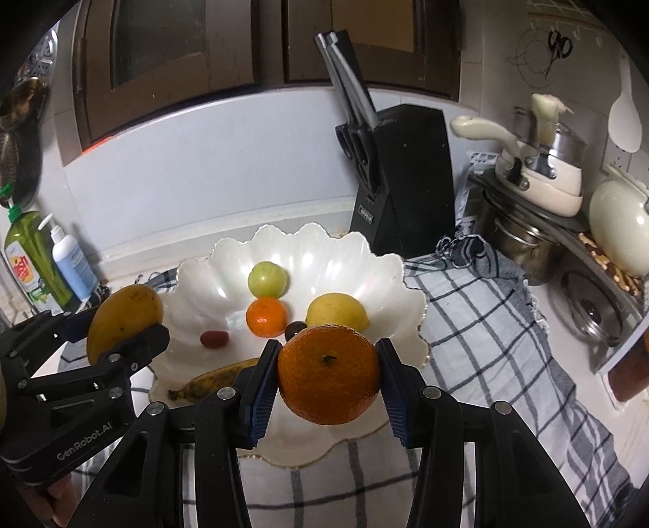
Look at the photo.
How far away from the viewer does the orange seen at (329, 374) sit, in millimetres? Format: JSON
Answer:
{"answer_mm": 88}
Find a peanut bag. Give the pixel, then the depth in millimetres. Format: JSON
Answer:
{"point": null, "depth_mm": null}
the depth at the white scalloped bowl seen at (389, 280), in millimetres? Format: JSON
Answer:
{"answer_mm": 275}
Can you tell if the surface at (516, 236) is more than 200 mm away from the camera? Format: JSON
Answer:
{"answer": true}
